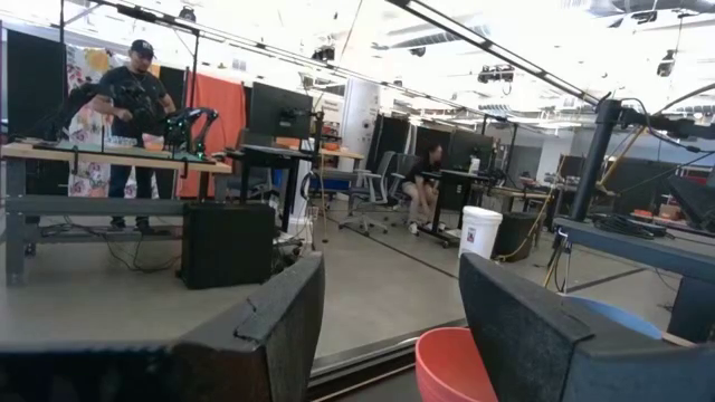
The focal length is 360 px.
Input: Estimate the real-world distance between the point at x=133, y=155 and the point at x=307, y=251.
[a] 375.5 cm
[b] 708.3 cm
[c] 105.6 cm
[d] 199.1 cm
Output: d
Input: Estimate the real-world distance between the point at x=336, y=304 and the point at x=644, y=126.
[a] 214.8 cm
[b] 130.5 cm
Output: a
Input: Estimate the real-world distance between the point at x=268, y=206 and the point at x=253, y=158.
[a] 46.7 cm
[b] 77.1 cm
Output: b
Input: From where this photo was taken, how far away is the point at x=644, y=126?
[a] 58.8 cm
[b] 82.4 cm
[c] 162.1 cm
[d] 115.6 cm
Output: d
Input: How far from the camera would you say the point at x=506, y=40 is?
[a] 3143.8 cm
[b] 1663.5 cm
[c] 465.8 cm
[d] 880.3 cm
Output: c
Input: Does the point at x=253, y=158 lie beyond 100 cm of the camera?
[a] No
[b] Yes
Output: b
